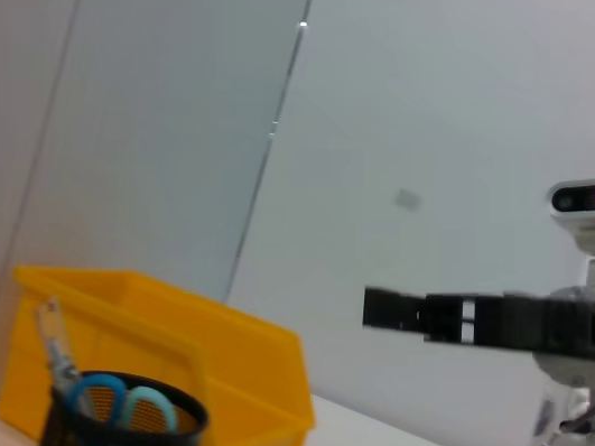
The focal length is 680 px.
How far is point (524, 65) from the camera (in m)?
0.810
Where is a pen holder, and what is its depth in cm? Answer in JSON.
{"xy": [85, 445], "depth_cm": 31.8}
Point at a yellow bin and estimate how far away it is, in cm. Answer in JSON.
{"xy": [132, 323], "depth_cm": 47.0}
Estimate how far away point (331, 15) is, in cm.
90.2
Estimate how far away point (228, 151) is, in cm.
82.7
